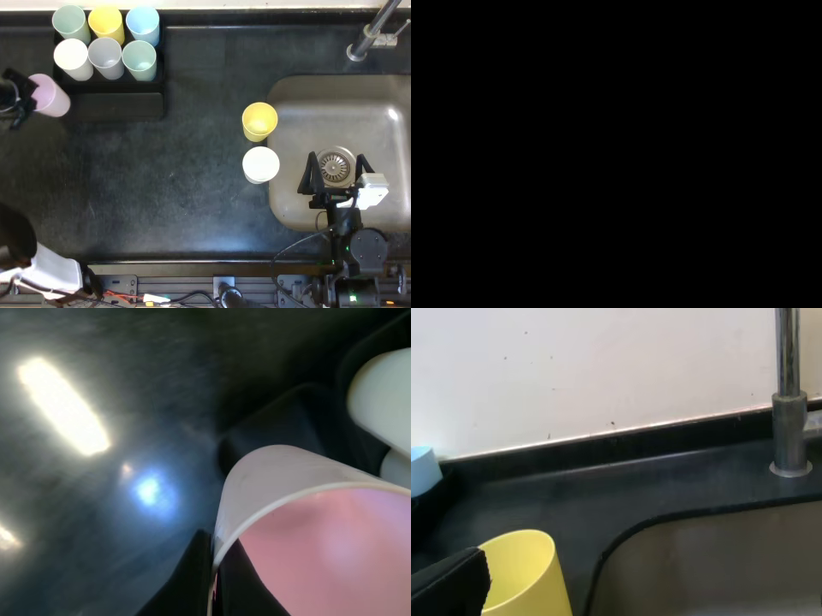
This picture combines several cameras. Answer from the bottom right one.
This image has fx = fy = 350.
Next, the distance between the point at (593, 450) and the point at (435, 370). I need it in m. 0.25 meters
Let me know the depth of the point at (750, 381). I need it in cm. 46 centimeters
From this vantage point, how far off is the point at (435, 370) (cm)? 51 centimeters
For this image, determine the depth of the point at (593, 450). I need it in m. 0.52 meters
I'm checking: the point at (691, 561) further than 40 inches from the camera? Nope
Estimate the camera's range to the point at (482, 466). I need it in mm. 558 millimeters
